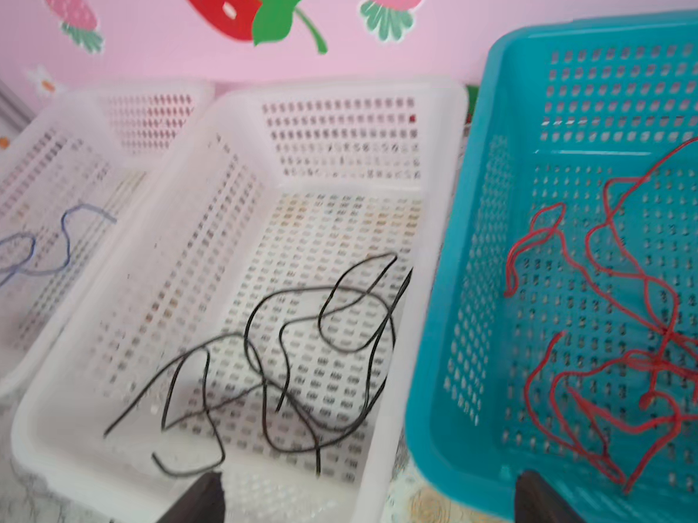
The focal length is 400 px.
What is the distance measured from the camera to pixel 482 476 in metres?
0.177

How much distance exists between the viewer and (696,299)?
10.95 inches

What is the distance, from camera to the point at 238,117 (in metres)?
0.424

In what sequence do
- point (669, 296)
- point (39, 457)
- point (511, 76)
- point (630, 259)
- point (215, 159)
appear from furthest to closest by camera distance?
point (215, 159)
point (511, 76)
point (630, 259)
point (669, 296)
point (39, 457)

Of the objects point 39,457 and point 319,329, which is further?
point 319,329

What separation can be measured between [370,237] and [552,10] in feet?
0.834

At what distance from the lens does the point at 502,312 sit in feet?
1.028

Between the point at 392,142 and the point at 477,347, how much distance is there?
209mm

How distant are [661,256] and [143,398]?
0.441 metres

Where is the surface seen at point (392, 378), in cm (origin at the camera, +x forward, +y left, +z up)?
(21.3, -2.4, -6.0)

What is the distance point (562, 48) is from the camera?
328 millimetres

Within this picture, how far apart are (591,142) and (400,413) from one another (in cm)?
31.6

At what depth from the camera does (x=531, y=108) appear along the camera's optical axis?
1.190 feet

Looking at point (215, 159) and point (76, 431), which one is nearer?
point (76, 431)

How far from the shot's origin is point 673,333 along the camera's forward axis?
0.875 ft

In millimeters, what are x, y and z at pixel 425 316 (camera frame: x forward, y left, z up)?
(226, -45, -30)

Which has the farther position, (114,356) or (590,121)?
(590,121)

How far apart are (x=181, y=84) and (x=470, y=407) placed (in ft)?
1.447

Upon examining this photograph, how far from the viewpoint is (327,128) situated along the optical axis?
405 mm

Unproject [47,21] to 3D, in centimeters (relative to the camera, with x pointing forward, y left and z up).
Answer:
(53.4, 38.5, 28.7)

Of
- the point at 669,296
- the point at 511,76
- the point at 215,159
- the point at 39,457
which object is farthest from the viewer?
the point at 215,159

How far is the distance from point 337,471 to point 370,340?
3.67 inches

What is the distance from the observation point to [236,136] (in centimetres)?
43.1
